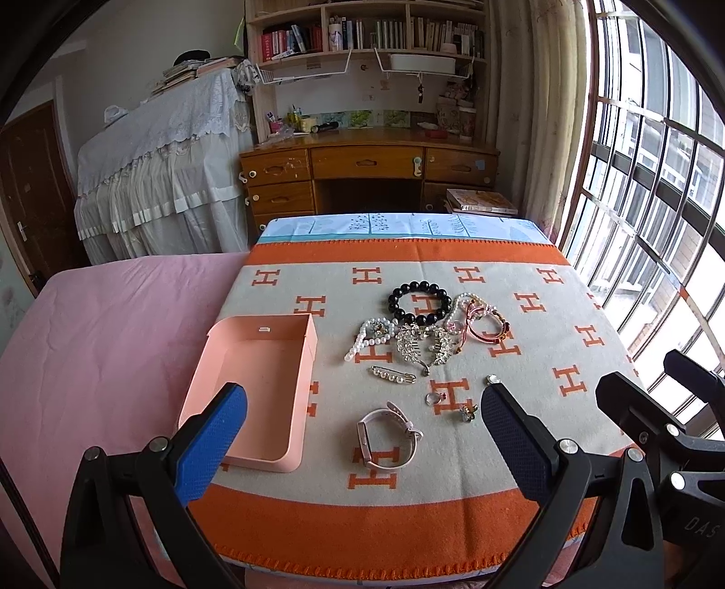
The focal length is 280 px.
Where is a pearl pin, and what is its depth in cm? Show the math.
Pixel: (393, 375)
Opposite edges: (369, 370), (415, 381)
Size in pixels = sqrt((415 - 369)^2 + (381 - 370)^2) = 47 px
Real size: about 5.4 cm
Depth = focal length * real size / size in pixels = 280 * 5.4 / 47 = 32.2 cm
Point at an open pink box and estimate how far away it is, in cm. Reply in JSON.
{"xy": [254, 385], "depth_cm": 30.7}
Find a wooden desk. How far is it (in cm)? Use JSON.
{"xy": [367, 177], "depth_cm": 113.1}
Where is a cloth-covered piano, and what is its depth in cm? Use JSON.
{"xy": [163, 168], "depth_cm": 102.1}
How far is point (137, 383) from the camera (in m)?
0.44
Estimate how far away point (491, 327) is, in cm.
35.9
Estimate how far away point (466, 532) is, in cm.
17.9
